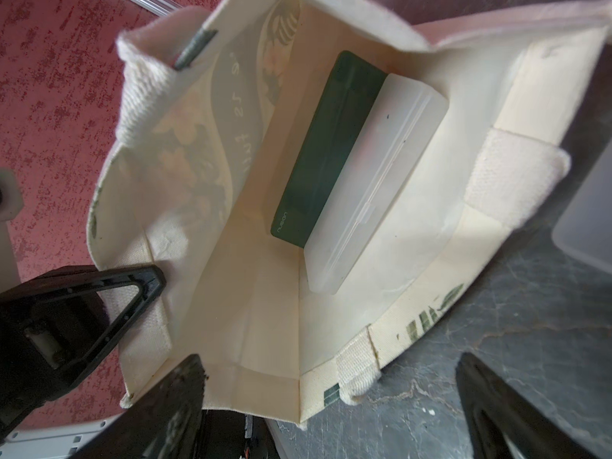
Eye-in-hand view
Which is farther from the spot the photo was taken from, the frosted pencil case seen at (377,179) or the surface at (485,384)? The frosted pencil case seen at (377,179).
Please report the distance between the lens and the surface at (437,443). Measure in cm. Roughly 15.0 centimetres.
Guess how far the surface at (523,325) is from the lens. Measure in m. Roughly 0.124 metres.
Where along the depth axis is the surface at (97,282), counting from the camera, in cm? Roughly 17.3 centimetres.
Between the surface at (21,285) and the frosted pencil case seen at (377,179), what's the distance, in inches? Roughly 9.7 inches.
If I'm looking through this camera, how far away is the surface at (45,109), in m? Roughly 0.598 metres.
